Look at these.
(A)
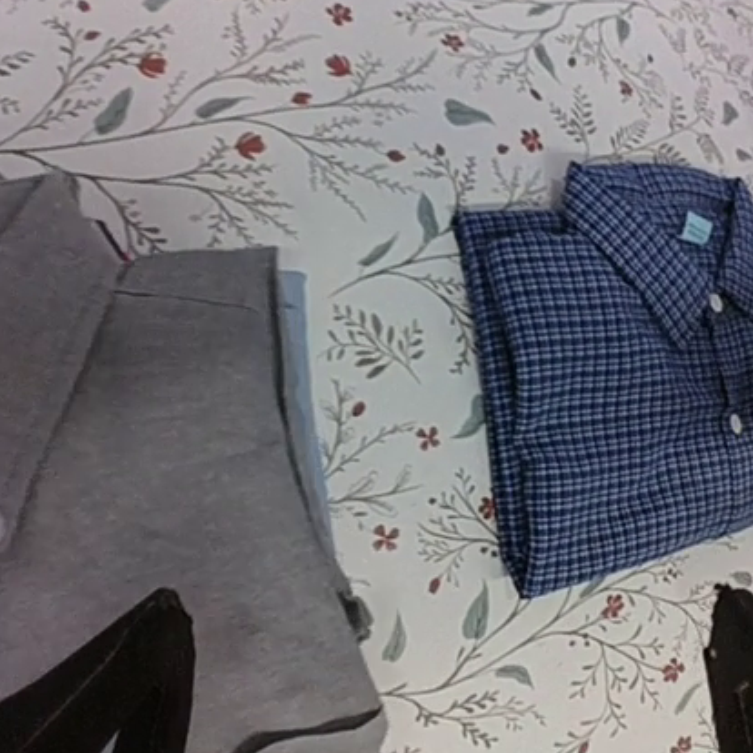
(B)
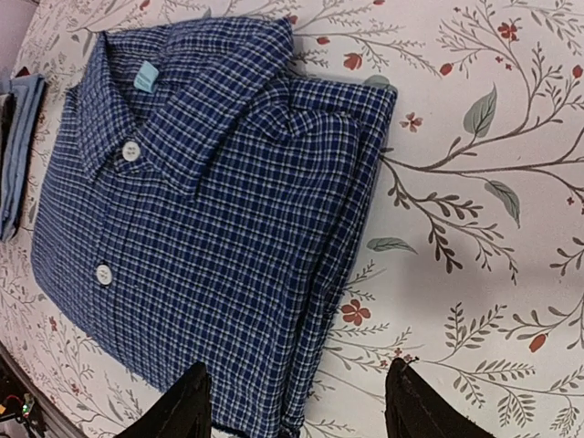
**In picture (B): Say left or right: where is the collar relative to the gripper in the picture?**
Left.

